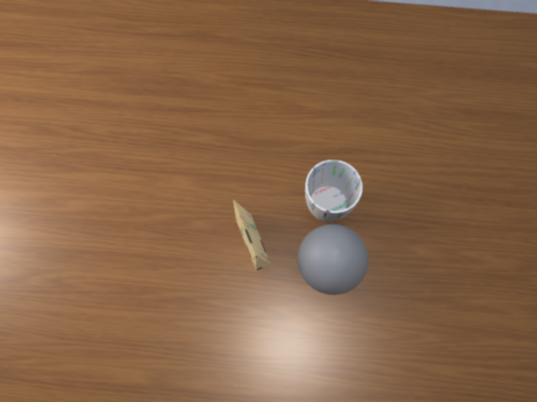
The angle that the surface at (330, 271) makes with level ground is 35°.
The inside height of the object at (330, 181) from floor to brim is 2.0 in.
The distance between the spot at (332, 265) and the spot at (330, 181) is 4.5 in.
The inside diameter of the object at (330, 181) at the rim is 2.0 in.
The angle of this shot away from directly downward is 19°.
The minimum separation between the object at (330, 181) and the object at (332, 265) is 0.3 in.
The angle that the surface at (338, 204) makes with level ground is 0°.
